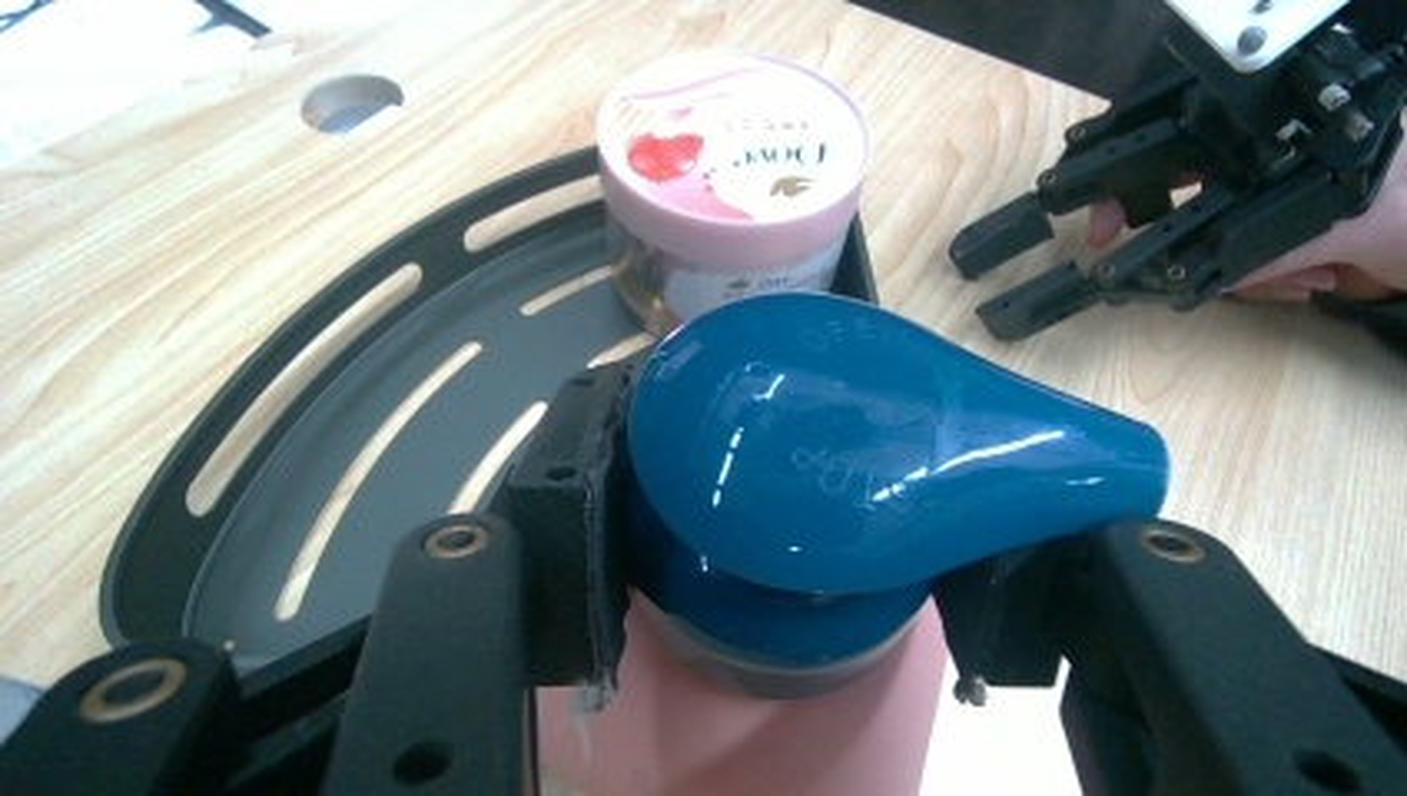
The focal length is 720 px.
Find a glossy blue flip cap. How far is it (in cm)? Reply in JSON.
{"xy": [857, 459], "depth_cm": 7.5}
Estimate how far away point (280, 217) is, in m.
0.318
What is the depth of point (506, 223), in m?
0.308
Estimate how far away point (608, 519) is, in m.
0.084
